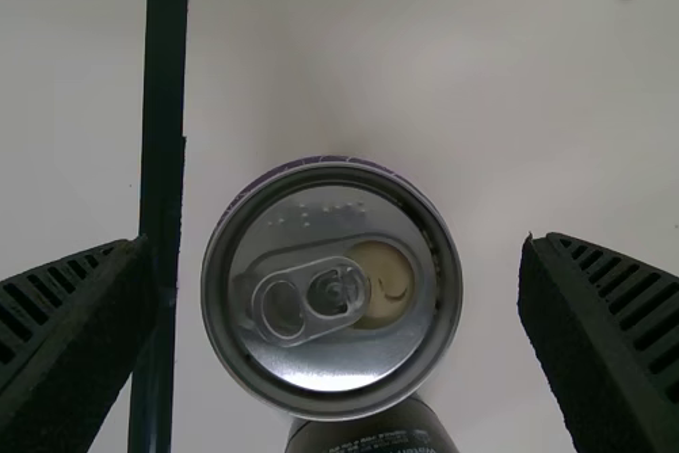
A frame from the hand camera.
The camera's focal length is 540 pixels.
The can located at <331, 277> is approximately 5.5 cm in width.
